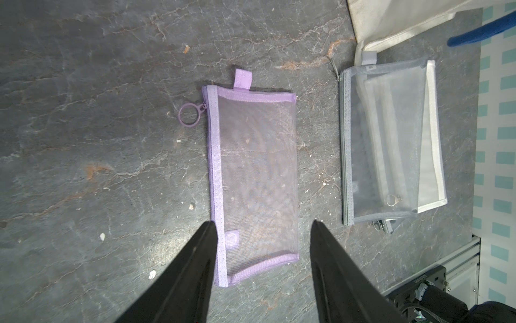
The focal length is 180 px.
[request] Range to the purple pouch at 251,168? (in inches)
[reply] Close to 8.9 inches.
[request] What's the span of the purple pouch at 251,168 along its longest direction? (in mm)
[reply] 237 millimetres or so.
